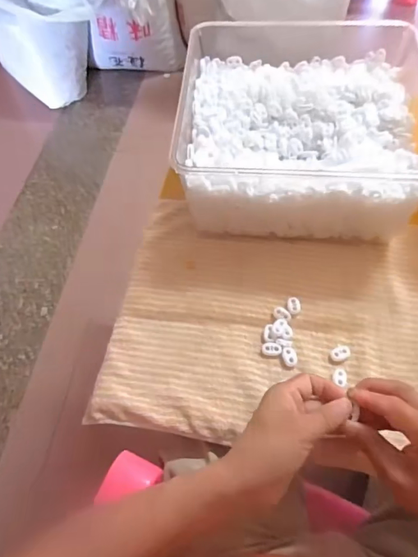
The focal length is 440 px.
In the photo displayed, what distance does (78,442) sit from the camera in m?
0.88

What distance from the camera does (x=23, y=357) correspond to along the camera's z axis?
1.03 meters

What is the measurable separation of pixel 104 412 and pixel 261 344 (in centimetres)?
19.2

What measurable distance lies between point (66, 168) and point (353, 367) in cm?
117.4

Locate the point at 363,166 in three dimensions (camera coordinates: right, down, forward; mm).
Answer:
(185, -134, 546)

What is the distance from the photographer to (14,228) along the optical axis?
4.122 ft

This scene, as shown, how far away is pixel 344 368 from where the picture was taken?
0.49 m

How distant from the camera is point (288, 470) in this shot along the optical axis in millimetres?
369

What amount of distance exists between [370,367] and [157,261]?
28.5 cm

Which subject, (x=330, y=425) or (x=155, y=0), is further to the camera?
(x=155, y=0)

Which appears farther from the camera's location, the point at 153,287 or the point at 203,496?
the point at 153,287

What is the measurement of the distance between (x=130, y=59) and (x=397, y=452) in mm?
1608

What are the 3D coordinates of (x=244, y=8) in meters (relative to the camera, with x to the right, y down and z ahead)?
(0.103, -0.813, 1.347)

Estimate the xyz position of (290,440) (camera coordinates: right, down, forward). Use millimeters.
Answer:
(68, 136, 373)

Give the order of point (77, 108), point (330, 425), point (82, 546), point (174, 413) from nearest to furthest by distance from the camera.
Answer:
1. point (82, 546)
2. point (330, 425)
3. point (174, 413)
4. point (77, 108)

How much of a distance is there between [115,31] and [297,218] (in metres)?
1.31

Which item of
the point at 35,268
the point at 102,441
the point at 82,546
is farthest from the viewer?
the point at 35,268

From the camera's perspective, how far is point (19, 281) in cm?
115.1

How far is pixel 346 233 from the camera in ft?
1.85

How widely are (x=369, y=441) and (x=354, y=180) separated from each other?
0.895 ft

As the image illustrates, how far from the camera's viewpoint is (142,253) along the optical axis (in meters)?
0.58

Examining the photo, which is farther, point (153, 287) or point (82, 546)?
point (153, 287)

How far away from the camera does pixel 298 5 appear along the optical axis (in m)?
1.27
